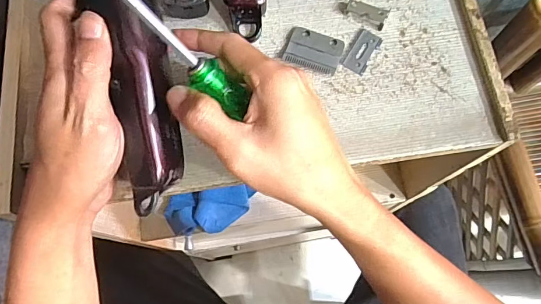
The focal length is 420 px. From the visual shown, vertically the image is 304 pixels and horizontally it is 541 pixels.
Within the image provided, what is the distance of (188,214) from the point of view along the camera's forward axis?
0.576 metres

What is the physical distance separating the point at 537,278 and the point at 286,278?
0.615 meters

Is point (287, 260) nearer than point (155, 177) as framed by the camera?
No

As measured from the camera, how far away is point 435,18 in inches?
13.94

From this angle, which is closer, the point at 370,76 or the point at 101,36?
the point at 101,36

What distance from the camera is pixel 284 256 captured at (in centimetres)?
116.8

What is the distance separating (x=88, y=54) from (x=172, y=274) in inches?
17.93

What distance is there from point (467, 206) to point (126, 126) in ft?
3.038

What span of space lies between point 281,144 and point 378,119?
0.367 ft

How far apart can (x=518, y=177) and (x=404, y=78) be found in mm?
560

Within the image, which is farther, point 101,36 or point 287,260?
point 287,260

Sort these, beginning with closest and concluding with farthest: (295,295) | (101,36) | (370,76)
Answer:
(101,36) → (370,76) → (295,295)

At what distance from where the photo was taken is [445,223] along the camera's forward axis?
0.685 m

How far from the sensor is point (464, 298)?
1.041ft

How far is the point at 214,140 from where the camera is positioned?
0.831 feet

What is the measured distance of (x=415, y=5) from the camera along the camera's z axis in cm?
35.8

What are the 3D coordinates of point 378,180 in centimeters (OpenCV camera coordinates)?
(15.5, 4.1, 59.1)

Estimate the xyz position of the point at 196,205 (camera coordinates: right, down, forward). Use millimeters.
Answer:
(-99, 72, 578)

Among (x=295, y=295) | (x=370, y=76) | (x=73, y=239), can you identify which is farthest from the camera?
(x=295, y=295)

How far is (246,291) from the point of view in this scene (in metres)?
1.150

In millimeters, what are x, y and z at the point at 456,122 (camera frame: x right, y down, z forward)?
(151, -24, 328)

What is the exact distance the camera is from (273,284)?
1.150 metres

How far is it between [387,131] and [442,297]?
5.15 inches
